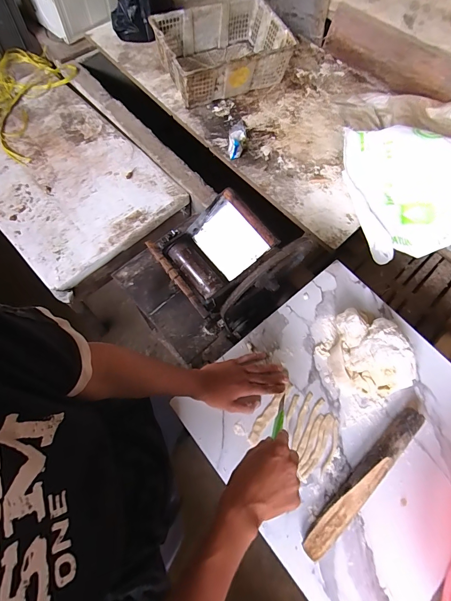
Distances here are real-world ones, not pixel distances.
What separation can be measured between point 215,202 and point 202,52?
1.025 meters

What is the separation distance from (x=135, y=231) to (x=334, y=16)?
4.160 feet

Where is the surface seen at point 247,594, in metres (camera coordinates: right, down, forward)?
(0.078, 1.079, 1.283)

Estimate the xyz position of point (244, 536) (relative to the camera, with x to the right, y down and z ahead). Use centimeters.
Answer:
(2.1, 27.1, 39.5)

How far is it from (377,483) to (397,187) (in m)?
0.810

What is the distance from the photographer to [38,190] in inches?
38.72

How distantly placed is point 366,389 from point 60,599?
547 mm

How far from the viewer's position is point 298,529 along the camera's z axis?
568 millimetres

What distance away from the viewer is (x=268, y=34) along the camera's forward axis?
1.184 meters

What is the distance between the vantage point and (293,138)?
1.134m

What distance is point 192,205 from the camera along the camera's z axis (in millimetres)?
1064

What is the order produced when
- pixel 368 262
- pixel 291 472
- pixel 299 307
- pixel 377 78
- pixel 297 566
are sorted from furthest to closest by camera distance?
pixel 377 78
pixel 368 262
pixel 299 307
pixel 297 566
pixel 291 472

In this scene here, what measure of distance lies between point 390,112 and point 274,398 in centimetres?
114.7

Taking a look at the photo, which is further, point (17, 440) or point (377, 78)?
point (377, 78)

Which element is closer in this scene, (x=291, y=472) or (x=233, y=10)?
(x=291, y=472)

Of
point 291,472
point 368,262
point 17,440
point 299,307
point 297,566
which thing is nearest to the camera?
point 17,440

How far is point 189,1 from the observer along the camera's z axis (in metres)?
1.409

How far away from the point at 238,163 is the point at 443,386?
2.858 feet

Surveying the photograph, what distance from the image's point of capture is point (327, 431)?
623mm

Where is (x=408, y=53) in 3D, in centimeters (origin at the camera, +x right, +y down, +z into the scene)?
(71.1, -96.7, 116.6)

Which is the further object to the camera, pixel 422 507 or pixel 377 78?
pixel 377 78

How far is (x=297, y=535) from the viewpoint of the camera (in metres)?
0.565

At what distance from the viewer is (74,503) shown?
0.335m
